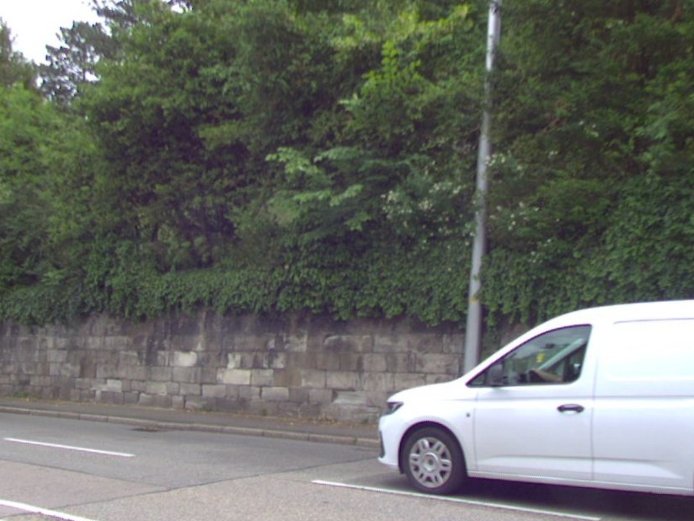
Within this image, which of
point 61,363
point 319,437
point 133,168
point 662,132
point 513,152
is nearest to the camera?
point 662,132

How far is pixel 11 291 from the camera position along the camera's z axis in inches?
804

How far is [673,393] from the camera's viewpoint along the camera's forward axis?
6.91 metres

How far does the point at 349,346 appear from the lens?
47.0ft

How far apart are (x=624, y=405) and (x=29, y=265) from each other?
1809 cm

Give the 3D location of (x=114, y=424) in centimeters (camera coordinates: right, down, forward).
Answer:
(-476, 325, 1666)

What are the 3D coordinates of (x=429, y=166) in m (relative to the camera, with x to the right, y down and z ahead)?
(1.27, -1.42, 13.59)

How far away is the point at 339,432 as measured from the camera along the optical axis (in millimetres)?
14155

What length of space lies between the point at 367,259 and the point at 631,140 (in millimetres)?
4469

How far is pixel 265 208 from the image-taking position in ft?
48.8

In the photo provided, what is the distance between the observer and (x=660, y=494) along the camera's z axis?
6823 mm

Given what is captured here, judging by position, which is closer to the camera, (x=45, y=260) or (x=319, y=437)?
(x=319, y=437)

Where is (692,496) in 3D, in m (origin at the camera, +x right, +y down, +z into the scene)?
(2.65, 1.79, 6.69)

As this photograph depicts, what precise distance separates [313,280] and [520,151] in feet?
13.1

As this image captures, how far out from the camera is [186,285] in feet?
55.3

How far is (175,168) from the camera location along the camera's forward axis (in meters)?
16.7

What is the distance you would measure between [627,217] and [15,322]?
47.8ft

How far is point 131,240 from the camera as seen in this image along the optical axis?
713 inches

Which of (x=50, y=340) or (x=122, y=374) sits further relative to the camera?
(x=50, y=340)

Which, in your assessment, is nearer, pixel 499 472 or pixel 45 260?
pixel 499 472

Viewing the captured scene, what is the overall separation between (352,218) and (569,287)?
386cm

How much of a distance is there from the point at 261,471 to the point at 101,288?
8.40 metres

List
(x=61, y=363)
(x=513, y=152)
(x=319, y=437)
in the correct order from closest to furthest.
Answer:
(x=513, y=152) → (x=319, y=437) → (x=61, y=363)
